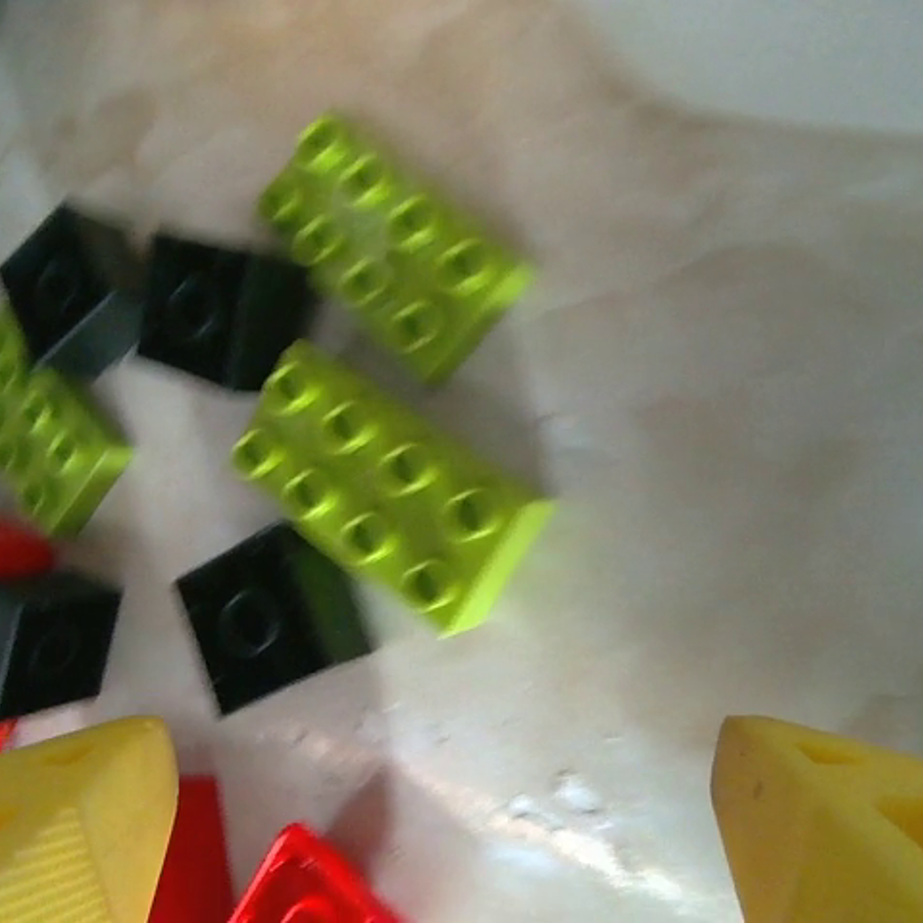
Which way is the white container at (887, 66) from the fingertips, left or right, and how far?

Maybe 80 mm to the right.

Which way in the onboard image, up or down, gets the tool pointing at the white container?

Up, in its own frame.

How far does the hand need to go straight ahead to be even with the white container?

Approximately 83 mm.

